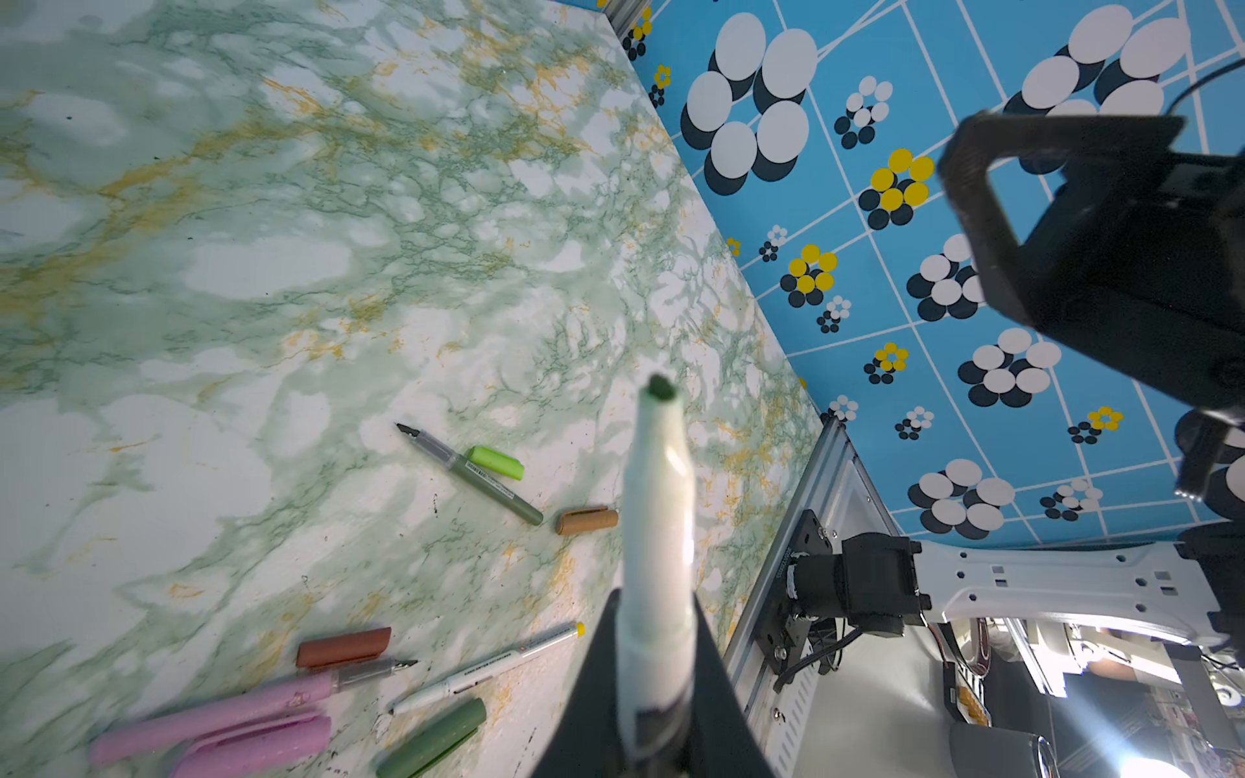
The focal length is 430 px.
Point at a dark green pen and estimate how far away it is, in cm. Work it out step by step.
Location: (451, 460)
Edge pixels: (397, 424), (542, 520)
Span in the image = sqrt((542 - 397)**2 + (520 - 424)**2) = 174 px
Actual span ~ 12.2 cm
Distance = focal length * actual span / span in the image = 430 * 12.2 / 174 = 30.1 cm
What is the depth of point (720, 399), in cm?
55.3
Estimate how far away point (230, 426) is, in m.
0.239
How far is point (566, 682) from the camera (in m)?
0.318
